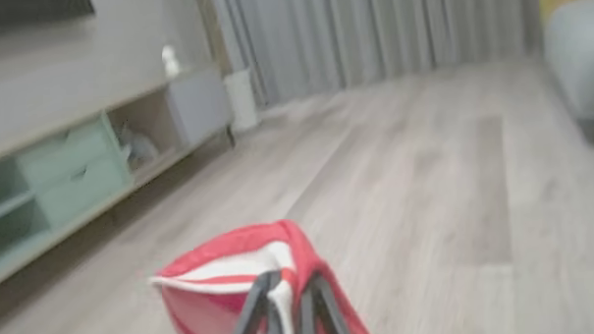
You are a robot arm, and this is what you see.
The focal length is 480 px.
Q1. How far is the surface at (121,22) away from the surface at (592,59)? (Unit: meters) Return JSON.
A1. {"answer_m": 2.24}

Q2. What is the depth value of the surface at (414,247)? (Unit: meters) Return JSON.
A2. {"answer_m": 1.26}

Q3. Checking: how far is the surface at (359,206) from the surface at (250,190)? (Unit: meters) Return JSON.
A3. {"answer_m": 0.63}

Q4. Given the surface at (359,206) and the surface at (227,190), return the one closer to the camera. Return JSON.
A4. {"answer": "surface at (359,206)"}

